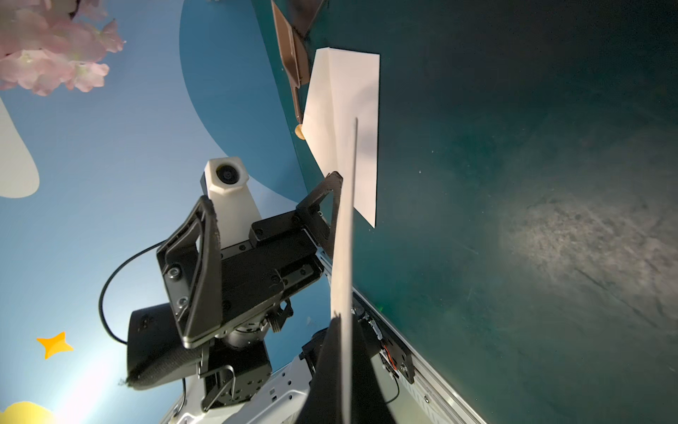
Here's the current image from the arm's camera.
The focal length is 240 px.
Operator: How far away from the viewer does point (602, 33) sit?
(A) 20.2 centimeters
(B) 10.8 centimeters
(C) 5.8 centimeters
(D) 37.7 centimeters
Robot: (B)
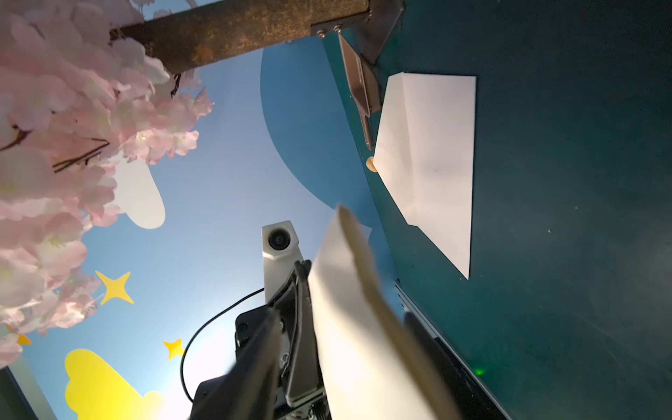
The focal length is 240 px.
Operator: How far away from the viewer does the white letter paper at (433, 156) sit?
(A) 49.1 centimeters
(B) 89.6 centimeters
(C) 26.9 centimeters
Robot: (C)
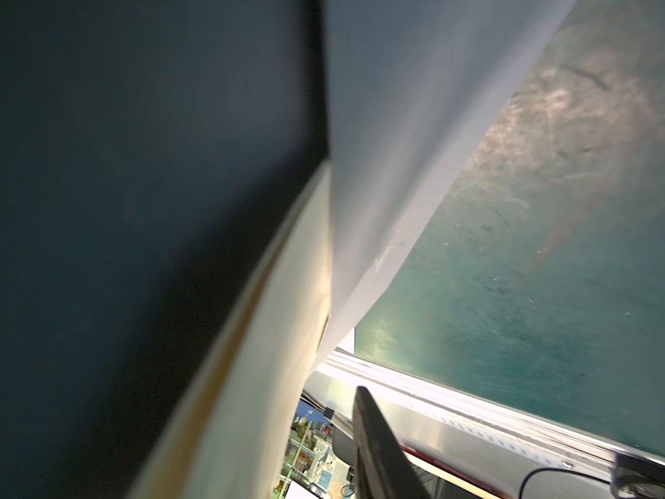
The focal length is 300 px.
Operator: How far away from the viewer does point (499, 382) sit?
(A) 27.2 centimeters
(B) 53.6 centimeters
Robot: (A)
